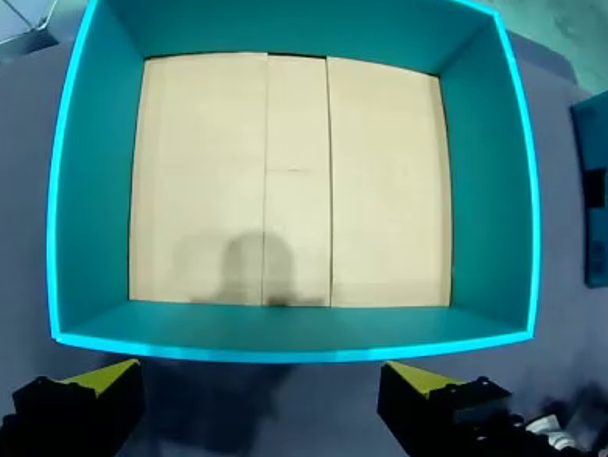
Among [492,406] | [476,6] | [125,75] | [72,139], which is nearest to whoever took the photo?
[492,406]

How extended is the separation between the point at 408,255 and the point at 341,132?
0.149m

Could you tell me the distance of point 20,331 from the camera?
28.9 centimetres

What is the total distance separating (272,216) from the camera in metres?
0.328

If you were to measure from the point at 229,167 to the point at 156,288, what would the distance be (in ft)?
0.477

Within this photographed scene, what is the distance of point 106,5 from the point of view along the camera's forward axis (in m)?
0.202

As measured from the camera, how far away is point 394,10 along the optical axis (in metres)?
0.252

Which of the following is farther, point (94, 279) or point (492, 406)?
point (94, 279)

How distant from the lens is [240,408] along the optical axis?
320 millimetres

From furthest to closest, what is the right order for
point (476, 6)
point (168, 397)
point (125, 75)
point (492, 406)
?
point (168, 397), point (125, 75), point (476, 6), point (492, 406)

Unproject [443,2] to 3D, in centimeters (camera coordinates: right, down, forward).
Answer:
(13.1, -20.6, 22.7)

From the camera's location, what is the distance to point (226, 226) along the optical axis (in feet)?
1.055

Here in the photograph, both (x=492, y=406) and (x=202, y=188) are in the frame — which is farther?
(x=202, y=188)

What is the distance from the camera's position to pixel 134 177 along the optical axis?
0.313 m

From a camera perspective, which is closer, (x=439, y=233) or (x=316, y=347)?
(x=316, y=347)

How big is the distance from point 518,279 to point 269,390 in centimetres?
27.3

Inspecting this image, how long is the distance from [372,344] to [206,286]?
0.593 ft

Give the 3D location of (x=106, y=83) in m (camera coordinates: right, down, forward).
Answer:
(-0.172, -0.134, 0.235)

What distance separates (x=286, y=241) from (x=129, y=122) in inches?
8.22

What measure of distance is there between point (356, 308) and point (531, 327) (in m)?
0.175

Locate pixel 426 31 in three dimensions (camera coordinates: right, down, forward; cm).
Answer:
(12.9, -20.2, 27.7)

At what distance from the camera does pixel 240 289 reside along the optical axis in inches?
12.57

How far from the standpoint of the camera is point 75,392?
59 mm
